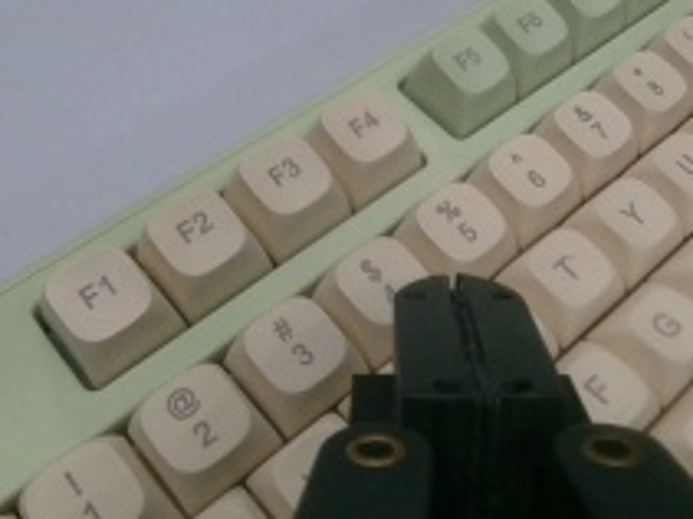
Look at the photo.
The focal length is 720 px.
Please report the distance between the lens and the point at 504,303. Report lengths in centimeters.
Roughly 8.8 cm from the viewpoint.

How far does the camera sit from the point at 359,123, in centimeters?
It's about 13.8 cm away.

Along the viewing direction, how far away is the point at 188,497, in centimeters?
10.5 cm or so.

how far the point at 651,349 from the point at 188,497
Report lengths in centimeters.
Straight line: 7.9 cm.

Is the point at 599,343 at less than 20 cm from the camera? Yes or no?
yes

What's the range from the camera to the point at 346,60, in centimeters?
20.6 cm, roughly.

